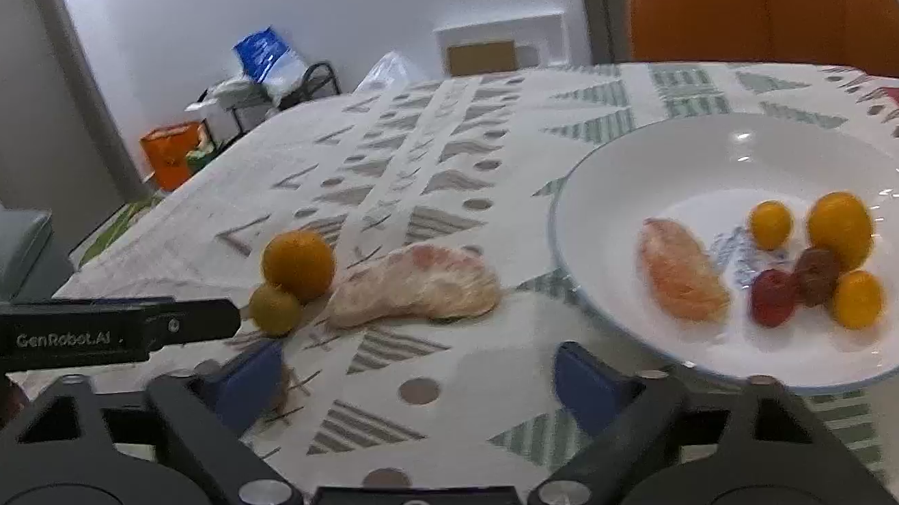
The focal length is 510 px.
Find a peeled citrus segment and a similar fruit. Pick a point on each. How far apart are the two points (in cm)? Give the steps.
Peeled citrus segment: pixel (684, 284), depth ≈ 19.2 cm
Similar fruit: pixel (297, 262), depth ≈ 27.2 cm
Difference across the image ≈ 17.7 cm
Depth difference = 27.2 − 19.2 = 8.0 cm
Straight-line distance = √(difference across the image² + depth difference²) = √(17.7² + 8.0²) = 19.4 cm
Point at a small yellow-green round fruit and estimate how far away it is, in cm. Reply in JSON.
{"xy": [274, 308], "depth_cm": 25.7}
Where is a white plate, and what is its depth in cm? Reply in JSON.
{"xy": [703, 172], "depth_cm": 26.0}
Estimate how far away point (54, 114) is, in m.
2.13
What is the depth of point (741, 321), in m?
0.18
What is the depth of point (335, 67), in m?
1.96
